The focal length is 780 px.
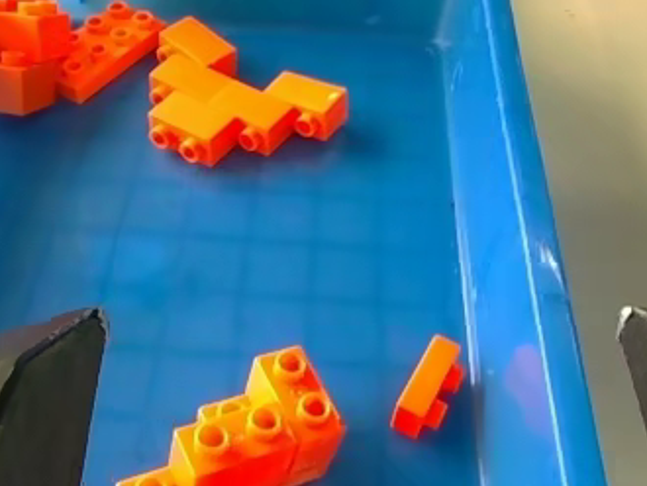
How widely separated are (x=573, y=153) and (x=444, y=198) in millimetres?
66

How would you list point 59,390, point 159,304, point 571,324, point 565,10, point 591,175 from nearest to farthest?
point 59,390 → point 571,324 → point 159,304 → point 591,175 → point 565,10

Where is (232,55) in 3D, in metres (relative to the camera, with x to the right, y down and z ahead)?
(-0.037, -0.075, 0.319)

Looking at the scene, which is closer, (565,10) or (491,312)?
(491,312)

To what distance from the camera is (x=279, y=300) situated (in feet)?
0.840

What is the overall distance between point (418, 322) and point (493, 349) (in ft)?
0.105

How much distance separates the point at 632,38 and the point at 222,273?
23.9cm

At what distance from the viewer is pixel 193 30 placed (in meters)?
0.325

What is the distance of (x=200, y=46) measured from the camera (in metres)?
0.318

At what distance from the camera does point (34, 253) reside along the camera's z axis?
263 millimetres

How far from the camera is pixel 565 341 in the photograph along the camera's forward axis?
0.190 metres

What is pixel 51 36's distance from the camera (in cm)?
30.4

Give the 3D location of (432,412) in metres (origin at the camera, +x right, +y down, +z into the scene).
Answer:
(0.031, 0.049, 0.222)

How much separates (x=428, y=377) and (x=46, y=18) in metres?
0.199

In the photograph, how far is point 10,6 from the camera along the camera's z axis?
1.008ft

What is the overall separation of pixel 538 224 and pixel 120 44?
0.195 meters

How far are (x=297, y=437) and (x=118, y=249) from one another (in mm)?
105

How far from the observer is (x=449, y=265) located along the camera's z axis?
0.269m

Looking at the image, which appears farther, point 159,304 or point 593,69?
point 593,69

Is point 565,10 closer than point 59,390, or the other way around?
point 59,390

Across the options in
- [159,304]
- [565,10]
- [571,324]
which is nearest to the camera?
[571,324]

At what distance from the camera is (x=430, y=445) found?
0.223 metres

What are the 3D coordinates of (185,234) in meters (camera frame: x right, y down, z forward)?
(-0.048, -0.003, 0.273)
